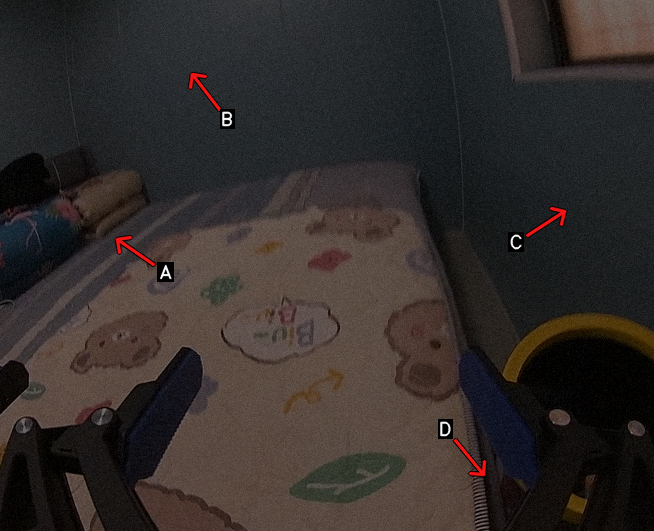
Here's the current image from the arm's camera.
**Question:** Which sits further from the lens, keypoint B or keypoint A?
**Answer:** Keypoint B.

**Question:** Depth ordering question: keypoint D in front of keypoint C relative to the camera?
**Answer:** Yes.

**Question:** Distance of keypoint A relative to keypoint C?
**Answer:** About 1.792 m.

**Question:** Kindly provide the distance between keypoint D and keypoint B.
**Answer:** About 2.138 m.

